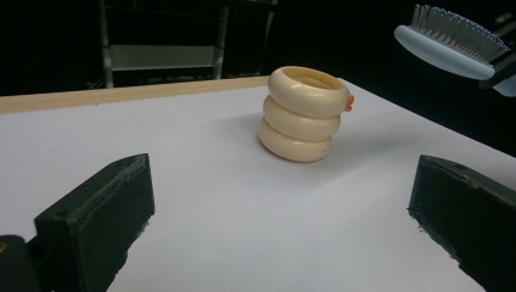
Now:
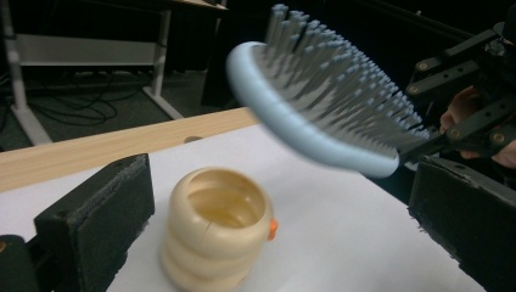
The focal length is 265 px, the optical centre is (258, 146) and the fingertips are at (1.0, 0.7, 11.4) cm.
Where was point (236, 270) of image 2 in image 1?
[321, 136]
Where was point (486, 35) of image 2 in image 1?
out of view
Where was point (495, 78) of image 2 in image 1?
out of view
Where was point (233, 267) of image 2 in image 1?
[318, 129]
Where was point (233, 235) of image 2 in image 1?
[320, 93]
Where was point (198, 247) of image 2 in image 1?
[294, 106]
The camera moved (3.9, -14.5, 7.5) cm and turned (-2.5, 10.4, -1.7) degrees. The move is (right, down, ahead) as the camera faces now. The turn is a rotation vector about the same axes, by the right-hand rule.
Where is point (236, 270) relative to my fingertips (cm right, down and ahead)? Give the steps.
In image 1: (321, 136)
Lens distortion: small
With the camera's turn undone = (321, 136) rotated by (2.5, -10.4, 1.7) degrees = (272, 126)
Shift in y = 126 - 270 = -144 px
Pixels from centre = 126 - 146 = -20 px
Depth = (focal length * move down - pixels from centre * move ahead) / shift = (265 * (-14.5) - (-20) * 7.5) / (-144) = (-3842.5 - (-150)) / (-144) = -3692.5 / (-144) = 25.6 cm
Right of the camera = (x - centre x) * depth / focal length = (236 - 258) * 25.6 / 265 = -2.1 cm
Down from the camera = (y - centre y) * depth / focal length = (270 - 146) * 25.6 / 265 = 12.0 cm
Offset = (right, down, depth) - fingertips = (-2.1, 12.0, 25.6) - (1.0, 0.7, 11.4) = (-3.1, 11.3, 14.2) cm
If I closed now, would that point be between the fingertips? no
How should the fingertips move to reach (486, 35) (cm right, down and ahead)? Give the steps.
In image 1: out of view, so can't triangulate
Depth by eye ≈ 18.0 cm
Right of the camera = (x - centre x) * depth / focal length = (486 - 258) * 18.0 / 265 = 15.5 cm
Down from the camera = (y - centre y) * depth / focal length = (35 - 146) * 18.0 / 265 = -7.5 cm
Offset = (right, down, depth) - fingertips = (15.5, -7.5, 18.0) - (1.0, 0.7, 11.4) = (14.5, -8.2, 6.6) cm
If I closed now, would that point be between the fingertips? no
